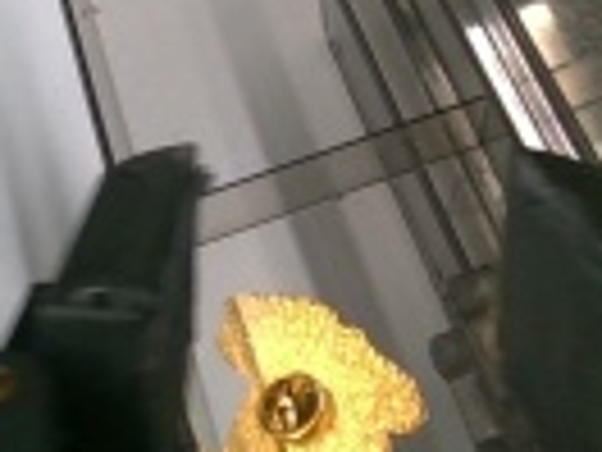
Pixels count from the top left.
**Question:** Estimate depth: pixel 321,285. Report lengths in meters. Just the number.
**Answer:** 0.260

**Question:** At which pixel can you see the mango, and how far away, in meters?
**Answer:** Mango not found.

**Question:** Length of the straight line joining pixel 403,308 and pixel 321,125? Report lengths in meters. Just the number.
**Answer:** 0.058

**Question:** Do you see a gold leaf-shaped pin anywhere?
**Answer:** Yes.

